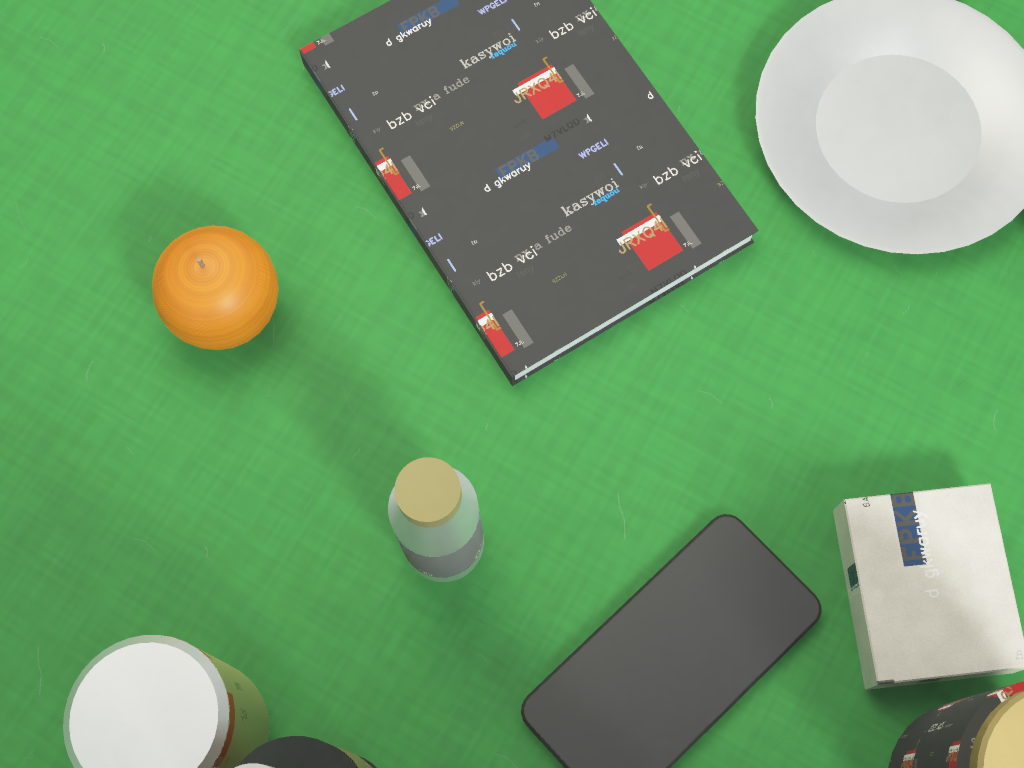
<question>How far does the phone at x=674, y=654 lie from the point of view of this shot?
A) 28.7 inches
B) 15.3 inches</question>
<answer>A) 28.7 inches</answer>
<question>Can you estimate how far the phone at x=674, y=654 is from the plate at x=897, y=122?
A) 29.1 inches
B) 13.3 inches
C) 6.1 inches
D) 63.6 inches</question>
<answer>B) 13.3 inches</answer>
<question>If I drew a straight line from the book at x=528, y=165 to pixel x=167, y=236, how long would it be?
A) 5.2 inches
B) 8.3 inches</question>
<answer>B) 8.3 inches</answer>
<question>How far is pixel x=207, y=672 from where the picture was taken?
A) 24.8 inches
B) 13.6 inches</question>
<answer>A) 24.8 inches</answer>
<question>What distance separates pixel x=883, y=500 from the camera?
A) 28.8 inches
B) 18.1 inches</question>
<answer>A) 28.8 inches</answer>
